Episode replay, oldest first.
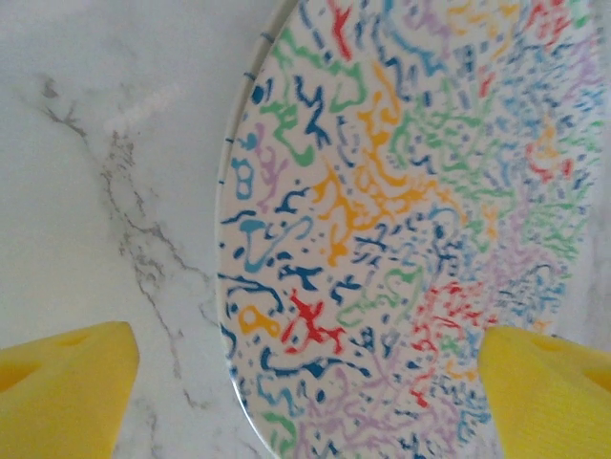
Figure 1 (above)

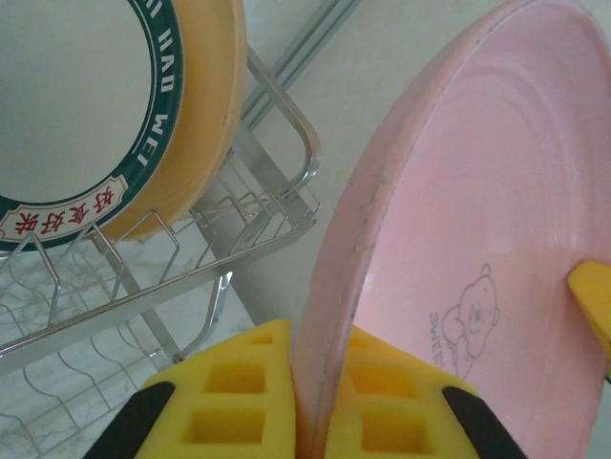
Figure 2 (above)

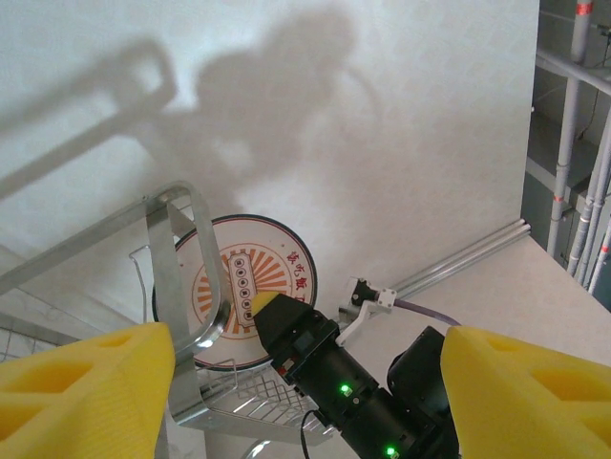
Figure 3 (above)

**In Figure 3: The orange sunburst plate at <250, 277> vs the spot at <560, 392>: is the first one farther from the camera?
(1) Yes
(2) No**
(1)

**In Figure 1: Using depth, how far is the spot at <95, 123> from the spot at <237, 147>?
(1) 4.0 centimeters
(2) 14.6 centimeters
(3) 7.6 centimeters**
(1)

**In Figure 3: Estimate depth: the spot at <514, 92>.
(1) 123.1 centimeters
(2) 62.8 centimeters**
(2)

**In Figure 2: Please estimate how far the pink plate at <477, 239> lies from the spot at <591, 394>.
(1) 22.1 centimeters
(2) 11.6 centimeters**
(2)

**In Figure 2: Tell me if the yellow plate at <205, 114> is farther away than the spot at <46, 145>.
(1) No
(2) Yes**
(1)

